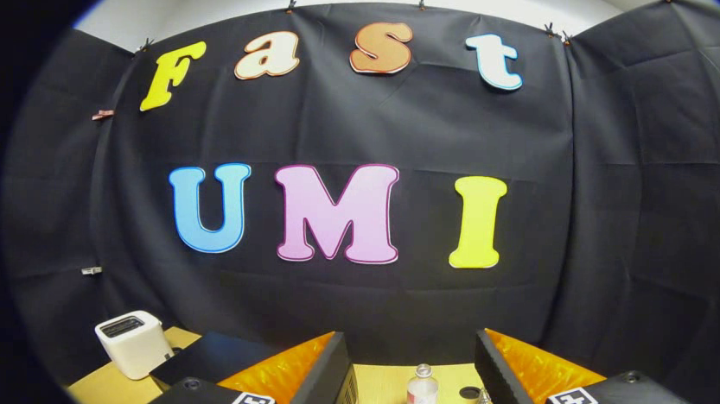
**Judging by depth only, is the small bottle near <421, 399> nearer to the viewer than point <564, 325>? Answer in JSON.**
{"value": true}

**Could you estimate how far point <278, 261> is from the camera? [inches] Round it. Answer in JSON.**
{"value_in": 33}

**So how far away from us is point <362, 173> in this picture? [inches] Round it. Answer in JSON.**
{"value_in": 32}

